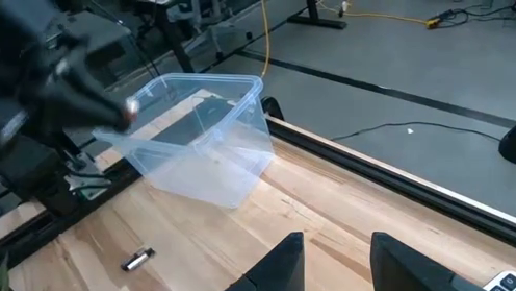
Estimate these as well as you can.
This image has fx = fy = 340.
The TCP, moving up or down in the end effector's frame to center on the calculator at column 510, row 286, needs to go 17 centimeters down.
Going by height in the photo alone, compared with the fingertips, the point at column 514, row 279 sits lower.
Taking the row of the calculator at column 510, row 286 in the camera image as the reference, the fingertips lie above it.
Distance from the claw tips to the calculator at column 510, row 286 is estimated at 34 centimeters.
